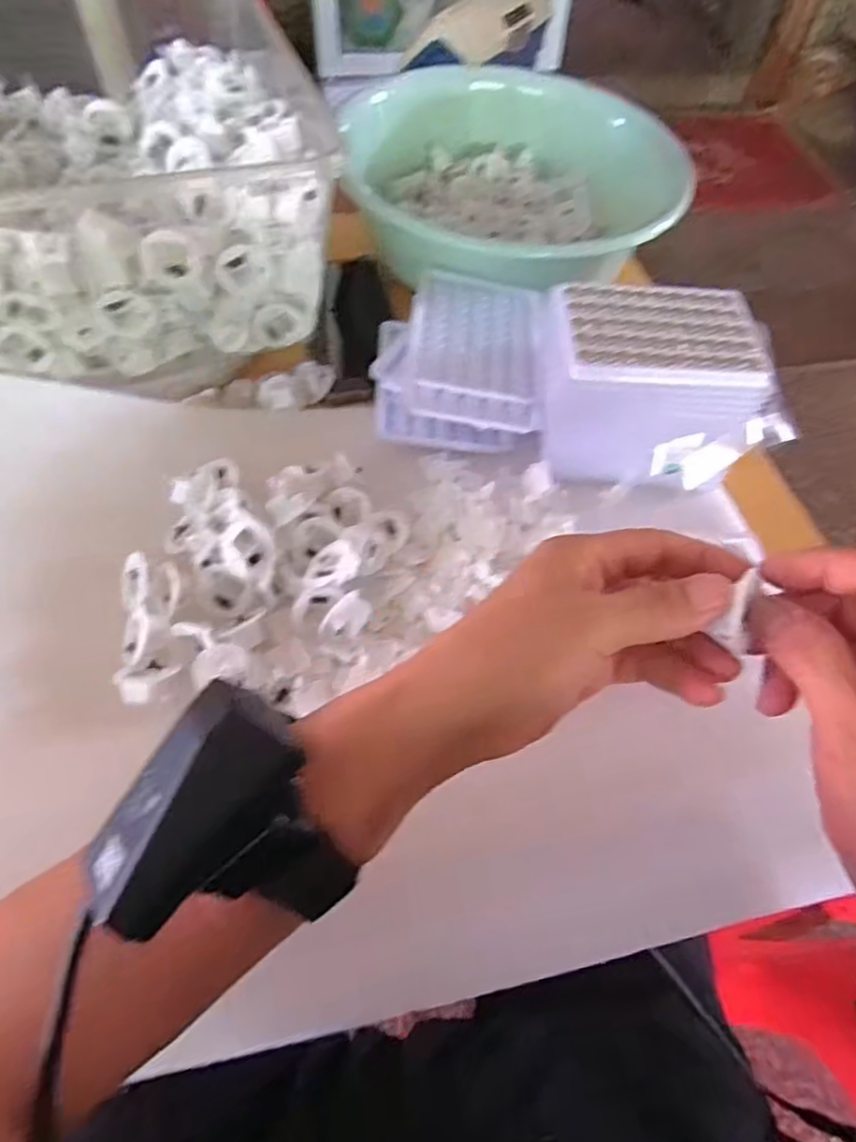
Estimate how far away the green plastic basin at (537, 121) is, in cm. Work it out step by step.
Edges: (341, 177), (694, 177)
Actual size ≈ 32.2 cm
Size in pixels = 694 − 341 = 353 px
Focal length ≈ 660 px
Depth = focal length × actual size ÷ size in pixels = 660 × 32.2 ÷ 353 = 60.2 cm
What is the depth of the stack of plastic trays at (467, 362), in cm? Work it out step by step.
Edges: (455, 278), (455, 450)
Actual size ≈ 12.8 cm
Size in pixels = 450 − 278 = 172 px
Depth = focal length × actual size ÷ size in pixels = 660 × 12.8 ÷ 172 = 49.1 cm
